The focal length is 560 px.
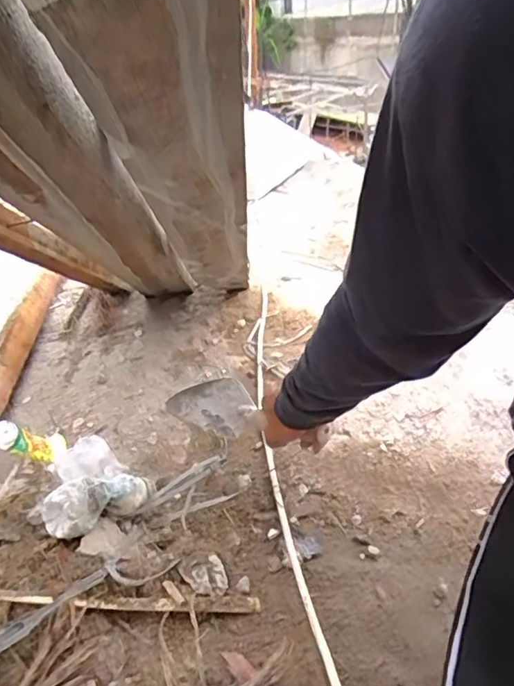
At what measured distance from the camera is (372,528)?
2.289ft

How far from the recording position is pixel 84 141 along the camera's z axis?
0.48 m

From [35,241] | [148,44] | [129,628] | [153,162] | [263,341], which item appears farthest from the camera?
[263,341]

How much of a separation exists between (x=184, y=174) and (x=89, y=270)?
0.52 meters

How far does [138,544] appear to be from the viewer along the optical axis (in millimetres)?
633

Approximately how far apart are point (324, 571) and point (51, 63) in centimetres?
57.5

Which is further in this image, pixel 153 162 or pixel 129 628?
pixel 129 628

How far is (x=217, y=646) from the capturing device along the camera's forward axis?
1.879 ft

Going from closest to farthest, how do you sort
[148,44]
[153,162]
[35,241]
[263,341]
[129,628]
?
[148,44] < [153,162] < [129,628] < [35,241] < [263,341]

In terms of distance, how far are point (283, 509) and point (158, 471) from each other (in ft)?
0.64

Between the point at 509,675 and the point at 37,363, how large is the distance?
38.38 inches

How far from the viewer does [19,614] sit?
1.811 ft

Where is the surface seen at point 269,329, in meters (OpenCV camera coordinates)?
(0.026, -0.028, 1.155)

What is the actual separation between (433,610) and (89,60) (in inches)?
23.64

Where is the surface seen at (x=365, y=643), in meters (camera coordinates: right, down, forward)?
(0.112, 0.309, 0.571)

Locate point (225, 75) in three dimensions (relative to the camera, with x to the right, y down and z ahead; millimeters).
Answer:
(-22, -180, 378)

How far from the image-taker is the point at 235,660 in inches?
21.94

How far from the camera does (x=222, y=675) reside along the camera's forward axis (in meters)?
0.54

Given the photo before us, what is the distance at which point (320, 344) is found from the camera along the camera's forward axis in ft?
1.71

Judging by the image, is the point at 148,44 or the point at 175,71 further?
the point at 175,71

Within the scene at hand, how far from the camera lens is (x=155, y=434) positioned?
2.844 feet

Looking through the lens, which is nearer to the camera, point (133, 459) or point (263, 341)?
point (133, 459)

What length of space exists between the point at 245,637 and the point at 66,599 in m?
0.19
